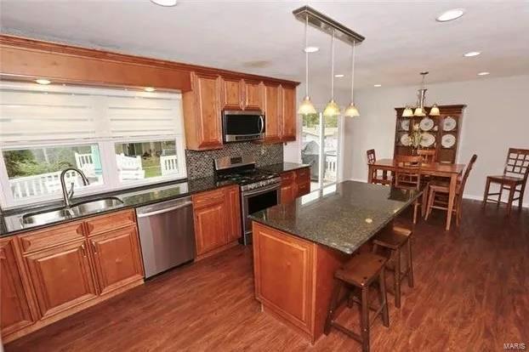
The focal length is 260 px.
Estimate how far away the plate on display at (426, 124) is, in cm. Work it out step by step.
Edges: (419, 124), (434, 124)
Real size ≈ 30.5 cm
Apparent size = 434 - 419 = 15 px
Distance = focal length · real size / apparent size = 260 · 30.5 / 15 = 528.7 cm
